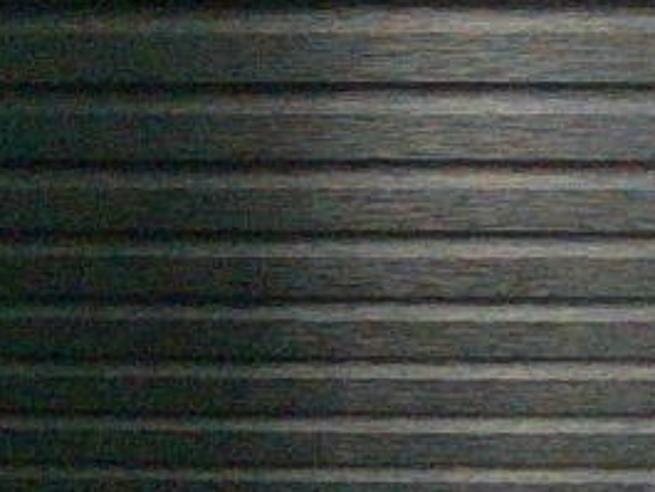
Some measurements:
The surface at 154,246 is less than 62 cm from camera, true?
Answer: yep
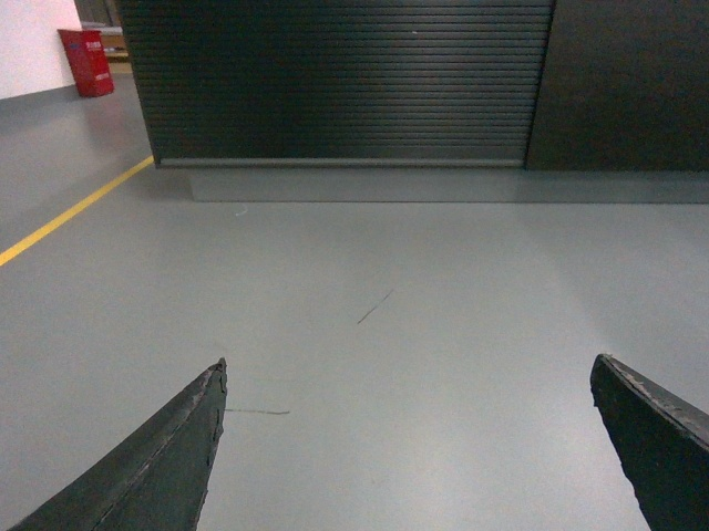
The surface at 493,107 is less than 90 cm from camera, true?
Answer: nope
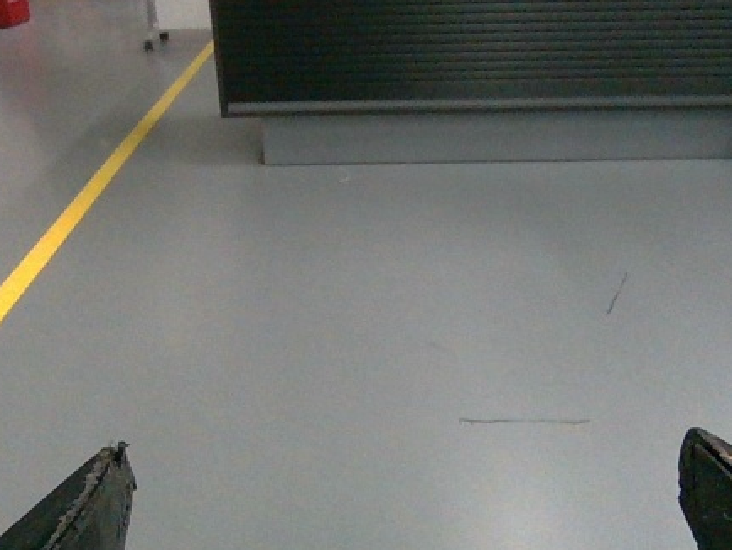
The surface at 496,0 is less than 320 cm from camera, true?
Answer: yep
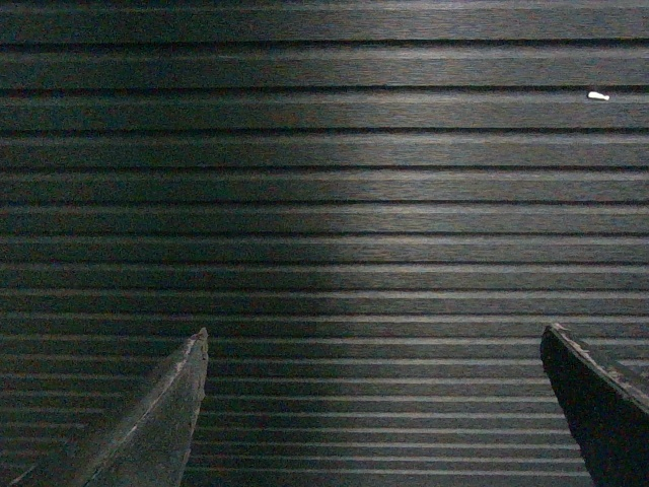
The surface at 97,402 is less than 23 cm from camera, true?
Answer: nope
